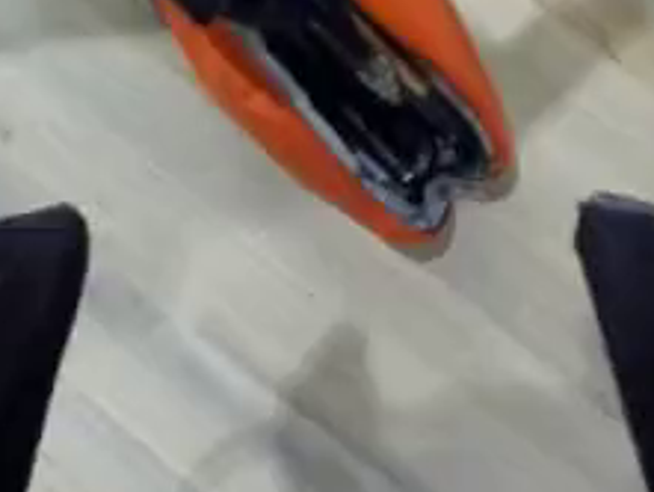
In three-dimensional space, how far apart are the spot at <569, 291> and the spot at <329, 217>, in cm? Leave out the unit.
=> 11.8
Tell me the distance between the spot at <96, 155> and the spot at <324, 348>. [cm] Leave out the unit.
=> 14.5
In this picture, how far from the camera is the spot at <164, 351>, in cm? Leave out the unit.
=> 52.1
